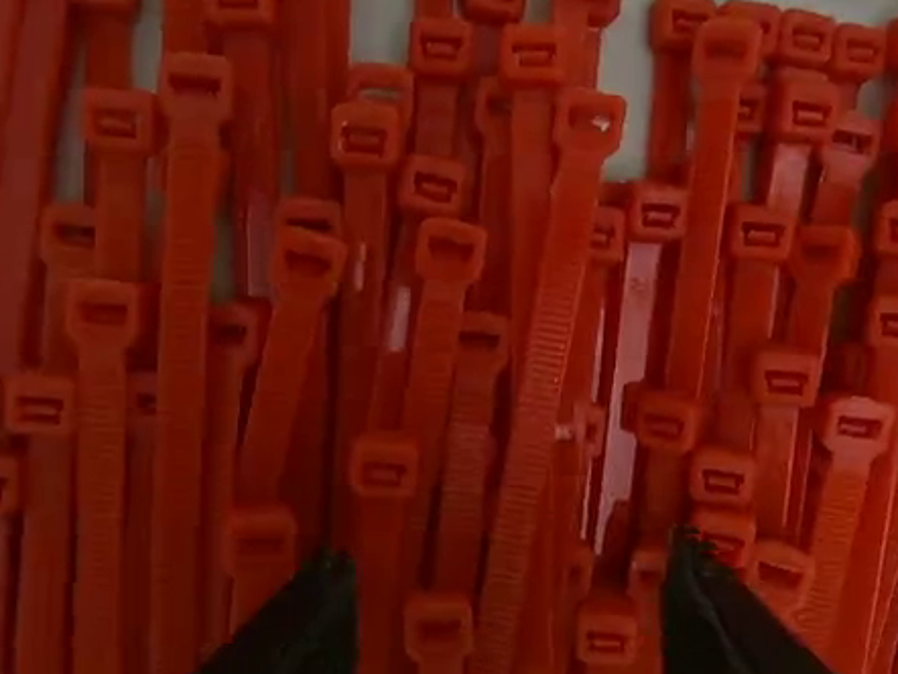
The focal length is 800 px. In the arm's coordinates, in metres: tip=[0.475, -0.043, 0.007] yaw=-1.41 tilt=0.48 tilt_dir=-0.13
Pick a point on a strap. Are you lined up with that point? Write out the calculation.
Strap: at (194, 92)
Going straight down, the gripper lands at: (493, 544)
Error right in the picture ≈ -0.040 m
Error up in the picture ≈ 0.062 m
Picture right, in the arm's axes = (cos(yaw), sin(yaw)) = (cos(-1.41), sin(-1.41)) = (0.160, -0.987)
Picture up, in the arm's axes = (-sin(yaw), cos(yaw)) = (0.987, 0.160)
Move = error right · picture right + error up · picture up = -0.040 · (0.160, -0.987) + 0.062 · (0.987, 0.160) = (0.055, 0.049) m
Goal = tip + move = (0.475, -0.043) + (0.055, 0.049) = (0.530, 0.006) m
Length of the move = √(0.055² + 0.049²) = 0.074 m
Lined up (within 0.02 m)? 0.074 ≥ 0.02, so no
